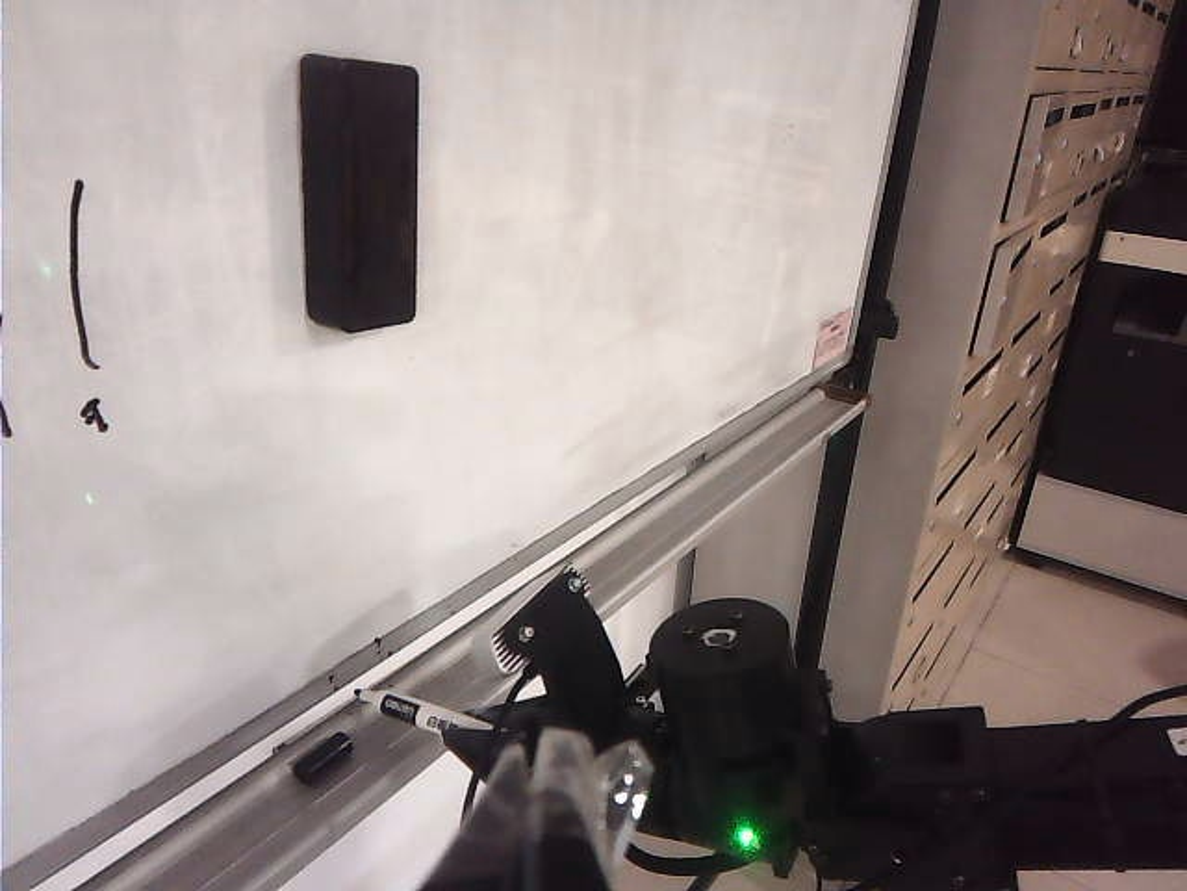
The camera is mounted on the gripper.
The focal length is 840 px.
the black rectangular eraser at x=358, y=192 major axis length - 12.3 centimetres
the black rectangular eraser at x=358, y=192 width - 5.3 centimetres
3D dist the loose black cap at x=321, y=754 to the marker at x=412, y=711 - 5.6 centimetres
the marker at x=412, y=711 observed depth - 50.5 centimetres
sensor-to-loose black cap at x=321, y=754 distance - 49.4 centimetres
